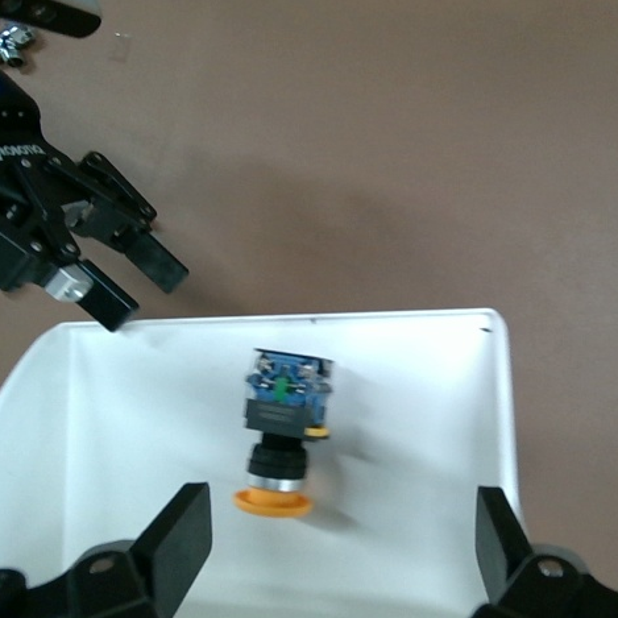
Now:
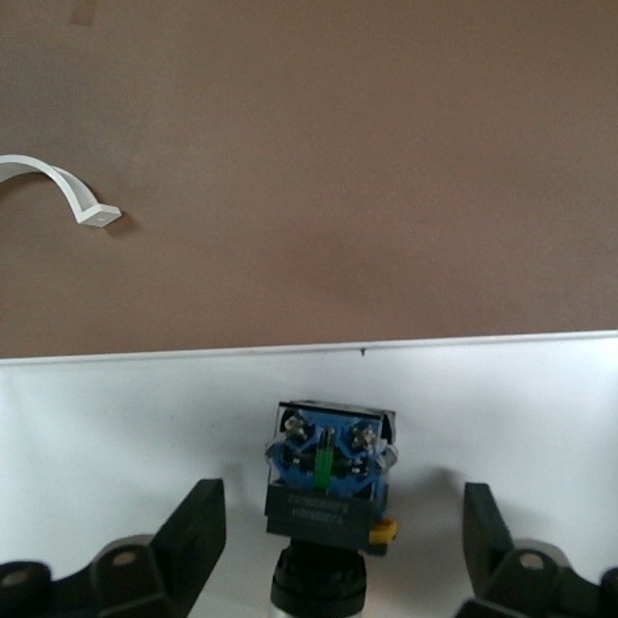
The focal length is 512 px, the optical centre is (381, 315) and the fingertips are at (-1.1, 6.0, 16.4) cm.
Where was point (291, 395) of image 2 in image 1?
[264, 346]
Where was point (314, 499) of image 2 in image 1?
[273, 406]
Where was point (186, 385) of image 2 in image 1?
[197, 340]
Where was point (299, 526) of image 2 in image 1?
[265, 423]
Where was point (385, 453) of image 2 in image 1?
[322, 384]
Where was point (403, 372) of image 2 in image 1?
[336, 335]
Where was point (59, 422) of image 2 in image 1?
[114, 366]
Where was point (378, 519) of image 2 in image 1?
[313, 426]
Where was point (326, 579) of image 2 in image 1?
[281, 455]
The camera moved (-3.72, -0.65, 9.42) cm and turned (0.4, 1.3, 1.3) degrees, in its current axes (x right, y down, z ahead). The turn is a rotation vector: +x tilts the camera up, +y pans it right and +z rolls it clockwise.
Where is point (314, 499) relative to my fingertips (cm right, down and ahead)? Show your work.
Match in image 1: (273, 406)
Lens distortion: small
Corrected for the turn = (273, 406) rotated by (-0.4, -1.3, -1.3) degrees = (263, 413)
Shift in y = 413 − 499 = -86 px
Pixels from centre = 413 − 315 = 98 px
Depth = (focal length × move down − pixels from centre × move ahead) / shift = (512 × (-0.65) − 98 × 9.42) / (-86) = (-332.8 − 923.16) / (-86) = -1255.96 / (-86) = 14.6 cm
Right of the camera = (x − centre x) × depth / focal length = (314 − 381) × 14.6 / 512 = -1.9 cm
Down from the camera = (y − centre y) × depth / focal length = (499 − 315) × 14.6 / 512 = 5.2 cm
From the fingertips = (right, down, depth) − fingertips = (-1.9, 5.2, 14.6) − (-1.1, 6.0, 16.4) = (-0.8, -0.8, -1.8) cm
Between the fingers? yes
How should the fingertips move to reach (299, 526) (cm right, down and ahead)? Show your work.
Match in image 1: (265, 423)
Lens distortion: small
Corrected for the turn = (265, 423) rotated by (-0.4, -1.3, -1.3) degrees = (255, 430)
Shift in y = 430 − 526 = -96 px
Pixels from centre = 430 − 315 = 115 px
Depth = (focal length × move down − pixels from centre × move ahead) / shift = (512 × (-0.65) − 115 × 9.42) / (-96) = (-332.8 − 1083.3) / (-96) = -1416.1 / (-96) = 14.8 cm
Right of the camera = (x − centre x) × depth / focal length = (299 − 381) × 14.8 / 512 = -2.4 cm
Down from the camera = (y − centre y) × depth / focal length = (526 − 315) × 14.8 / 512 = 6.1 cm
From the fingertips = (right, down, depth) − fingertips = (-2.4, 6.1, 14.8) − (-1.1, 6.0, 16.4) = (-1.3, 0.1, -1.6) cm
Between the fingers? yes
